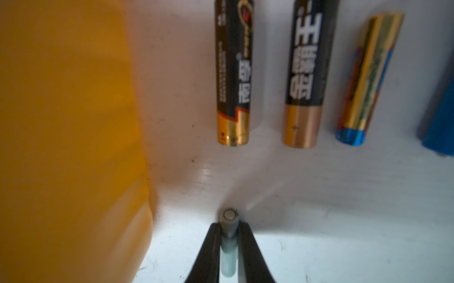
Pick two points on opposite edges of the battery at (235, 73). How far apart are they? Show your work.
Actual size ≈ 1.3 cm
Opposite edges: (216, 73), (251, 73)
Size in pixels = 251 − 216 = 35 px
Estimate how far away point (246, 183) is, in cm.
8.5
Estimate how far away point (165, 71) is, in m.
0.070
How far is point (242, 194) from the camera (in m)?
0.087
